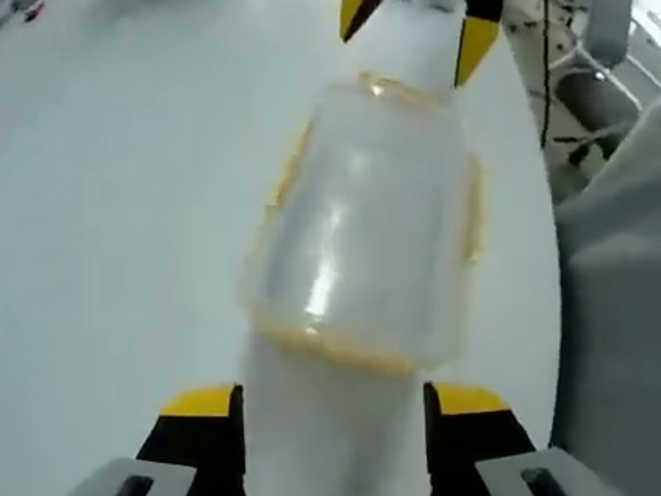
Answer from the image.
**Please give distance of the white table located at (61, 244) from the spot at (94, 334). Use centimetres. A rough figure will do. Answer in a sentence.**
I get 9 centimeters.

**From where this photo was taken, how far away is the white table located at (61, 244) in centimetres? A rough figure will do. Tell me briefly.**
21 centimeters or so.

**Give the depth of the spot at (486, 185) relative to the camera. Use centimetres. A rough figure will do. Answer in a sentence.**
The spot at (486, 185) sits about 27 centimeters away.

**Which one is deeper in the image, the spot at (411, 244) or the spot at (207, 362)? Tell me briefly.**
The spot at (411, 244), I'd say.

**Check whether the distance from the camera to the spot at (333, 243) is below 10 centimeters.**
No

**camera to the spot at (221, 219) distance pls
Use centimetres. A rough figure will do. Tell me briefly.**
23 centimeters, roughly.

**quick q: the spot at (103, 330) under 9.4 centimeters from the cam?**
No

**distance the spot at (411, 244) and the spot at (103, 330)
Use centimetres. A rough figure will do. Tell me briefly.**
About 23 centimeters apart.

